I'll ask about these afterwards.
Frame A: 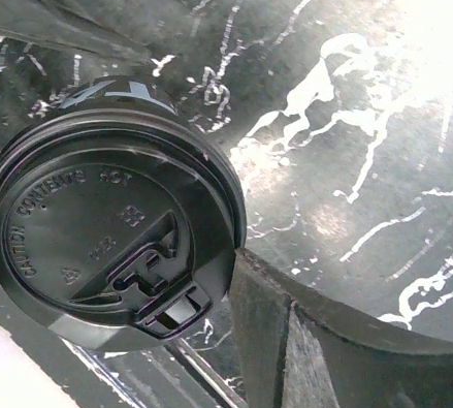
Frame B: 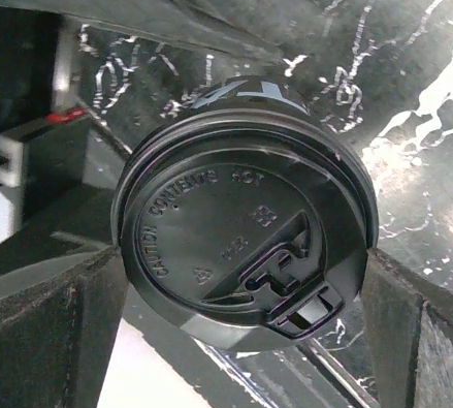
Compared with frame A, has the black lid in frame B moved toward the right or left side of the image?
right
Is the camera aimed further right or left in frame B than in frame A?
left
